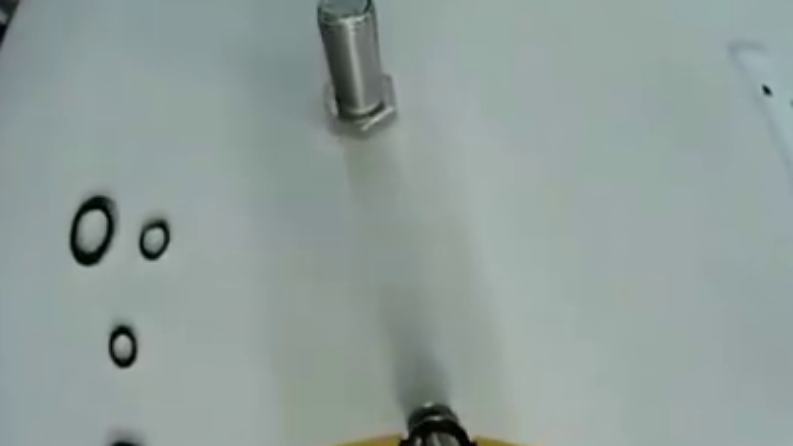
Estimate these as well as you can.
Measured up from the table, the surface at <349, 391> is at 0 mm.
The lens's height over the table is 160 mm.
